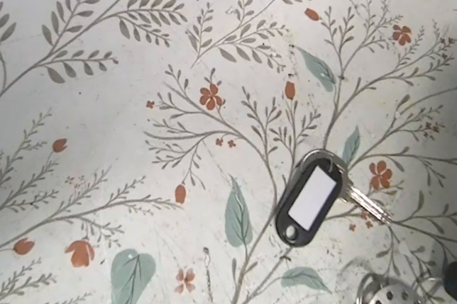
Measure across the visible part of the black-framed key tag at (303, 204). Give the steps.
True span ≈ 5.2 cm
Edge pixels: (280, 239), (336, 155)
Span in pixels = sqrt((336 - 280)^2 + (239 - 155)^2) = 101 px
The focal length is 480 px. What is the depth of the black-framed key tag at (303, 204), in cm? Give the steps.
Distance = focal length * true span / span in pixels = 480 * 5.2 / 101 = 24.7 cm
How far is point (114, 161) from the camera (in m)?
0.230
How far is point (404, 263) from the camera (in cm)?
26.1
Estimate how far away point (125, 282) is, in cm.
21.7
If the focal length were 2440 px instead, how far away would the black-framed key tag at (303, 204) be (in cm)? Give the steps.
Distance = focal length * true span / span in pixels = 2440 * 5.2 / 101 = 125.6 cm
